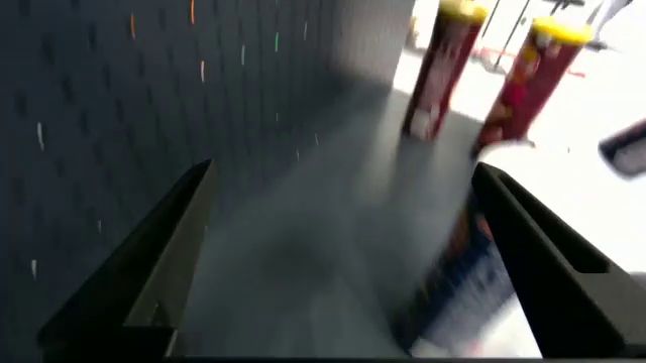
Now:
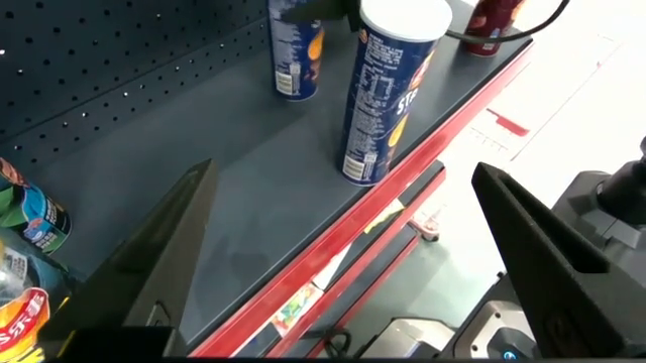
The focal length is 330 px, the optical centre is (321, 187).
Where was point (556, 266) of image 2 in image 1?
on the gripper
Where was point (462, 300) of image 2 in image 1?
out of view
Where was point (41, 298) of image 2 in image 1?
out of view
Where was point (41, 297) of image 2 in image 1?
out of view
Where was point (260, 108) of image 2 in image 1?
[276, 268]
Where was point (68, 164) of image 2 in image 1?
out of view
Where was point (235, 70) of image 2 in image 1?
[236, 218]
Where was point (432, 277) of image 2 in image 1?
out of view
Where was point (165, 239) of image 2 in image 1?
on the gripper
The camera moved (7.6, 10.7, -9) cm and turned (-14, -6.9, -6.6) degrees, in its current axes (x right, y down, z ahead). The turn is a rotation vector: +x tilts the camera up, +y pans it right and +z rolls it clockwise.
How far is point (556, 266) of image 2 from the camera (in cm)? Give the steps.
Same point in image 1: it moves with the camera, so can't triangulate
Depth by eye ~ 8.3 cm
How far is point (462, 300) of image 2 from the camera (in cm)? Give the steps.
Same point in image 1: out of view, so can't triangulate
Depth by eye ~ 129.4 cm
